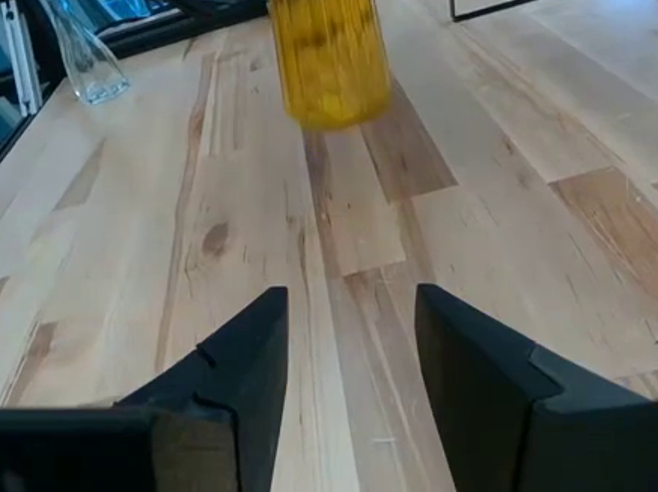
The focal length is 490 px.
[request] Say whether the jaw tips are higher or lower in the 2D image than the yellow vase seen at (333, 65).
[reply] Lower.
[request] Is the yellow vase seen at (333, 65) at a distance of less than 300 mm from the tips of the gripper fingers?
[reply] Yep.
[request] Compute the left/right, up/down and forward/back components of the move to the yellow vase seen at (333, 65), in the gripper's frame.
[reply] Right by 3 mm; up by 43 mm; forward by 177 mm.
